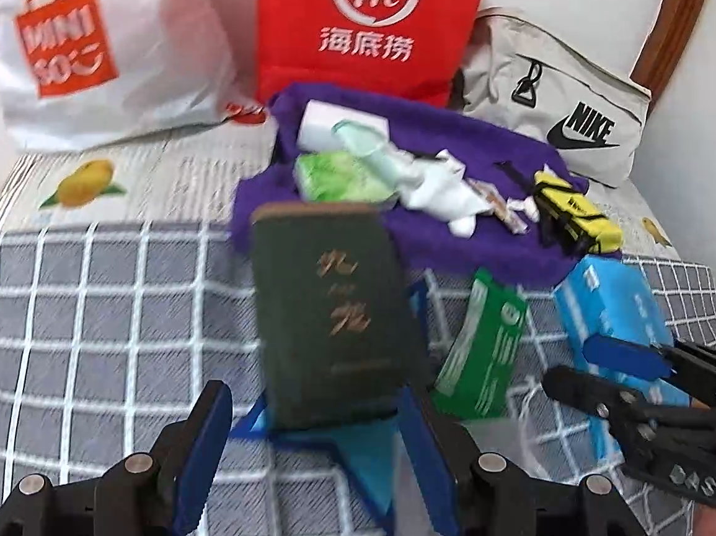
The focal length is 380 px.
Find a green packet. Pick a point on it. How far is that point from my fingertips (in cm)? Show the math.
Where the fingertips would meet: at (314, 391), depth ~ 13.1 cm
Green packet: at (328, 176), depth ~ 27.9 cm
Ahead = object depth - fingertip depth = 27.9 - 13.1 = 14.8 cm
Right of the fingertips ~ 1.0 cm
Down from the fingertips ~ -12.3 cm
Straight-line distance = sqrt(ahead**2 + right**2 + down**2) = sqrt(14.8**2 + 1.0**2 + (-12.3)**2) = 19.3 cm
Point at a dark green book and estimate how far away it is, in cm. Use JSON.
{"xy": [334, 321], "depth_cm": 18.1}
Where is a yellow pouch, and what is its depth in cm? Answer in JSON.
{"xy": [576, 219], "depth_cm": 27.1}
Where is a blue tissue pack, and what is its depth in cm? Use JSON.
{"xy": [613, 309], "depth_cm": 22.2}
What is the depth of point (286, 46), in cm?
33.2
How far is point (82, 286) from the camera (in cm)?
22.7
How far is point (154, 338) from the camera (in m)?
0.22
